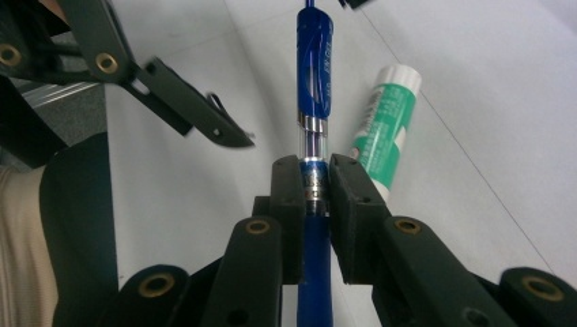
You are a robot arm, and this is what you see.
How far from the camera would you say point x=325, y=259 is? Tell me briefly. Roughly 8.5 cm from the viewpoint.
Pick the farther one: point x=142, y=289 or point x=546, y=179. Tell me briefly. Farther: point x=546, y=179
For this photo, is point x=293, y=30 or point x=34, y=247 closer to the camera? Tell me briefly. Point x=293, y=30, I think.
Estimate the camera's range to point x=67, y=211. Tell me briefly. 27.0 cm, roughly.
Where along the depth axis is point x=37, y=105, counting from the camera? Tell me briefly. Estimated at 125.7 cm.
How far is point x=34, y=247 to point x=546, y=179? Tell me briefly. ~38.0 cm
